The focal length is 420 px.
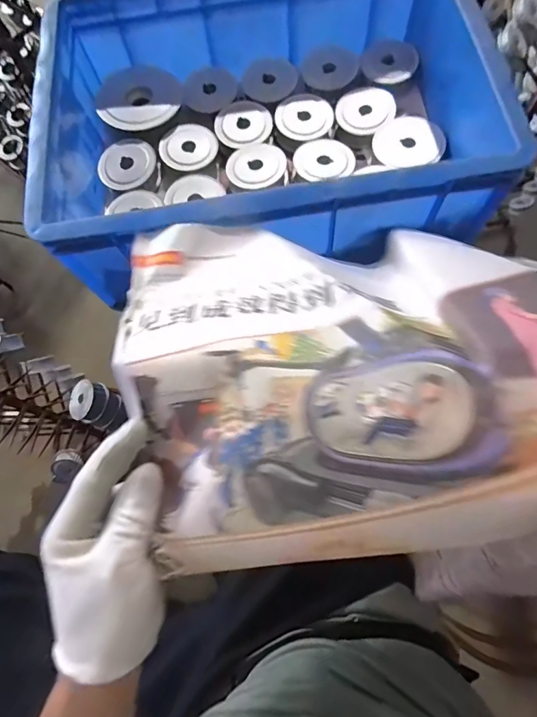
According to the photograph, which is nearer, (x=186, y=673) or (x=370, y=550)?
(x=370, y=550)

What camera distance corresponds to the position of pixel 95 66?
467mm

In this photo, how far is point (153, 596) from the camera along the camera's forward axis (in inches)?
10.02

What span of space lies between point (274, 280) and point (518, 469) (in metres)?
0.186

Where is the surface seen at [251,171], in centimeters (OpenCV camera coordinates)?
(-1.8, -20.1, 44.5)

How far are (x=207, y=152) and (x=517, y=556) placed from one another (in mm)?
477

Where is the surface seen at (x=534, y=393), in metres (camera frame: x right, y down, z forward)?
(0.135, 0.018, 0.211)

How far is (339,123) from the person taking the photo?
0.461m

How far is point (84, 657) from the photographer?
0.750 ft

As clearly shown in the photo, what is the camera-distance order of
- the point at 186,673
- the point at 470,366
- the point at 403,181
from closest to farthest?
the point at 470,366, the point at 403,181, the point at 186,673

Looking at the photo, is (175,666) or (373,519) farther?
(175,666)

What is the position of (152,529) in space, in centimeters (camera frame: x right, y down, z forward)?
(-7.2, 10.5, 25.6)

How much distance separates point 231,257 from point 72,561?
0.744 ft

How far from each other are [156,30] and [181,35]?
27 millimetres

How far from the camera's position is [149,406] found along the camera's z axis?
0.881 feet

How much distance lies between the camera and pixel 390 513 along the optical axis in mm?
220

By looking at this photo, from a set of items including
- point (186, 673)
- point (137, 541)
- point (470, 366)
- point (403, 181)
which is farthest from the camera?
point (186, 673)

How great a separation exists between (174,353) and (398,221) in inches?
10.01

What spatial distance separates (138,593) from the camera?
0.793 ft

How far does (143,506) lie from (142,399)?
6.6 centimetres

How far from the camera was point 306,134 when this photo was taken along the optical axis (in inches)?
18.25

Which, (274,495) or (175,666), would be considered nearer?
(274,495)

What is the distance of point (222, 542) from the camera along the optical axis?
9.72 inches
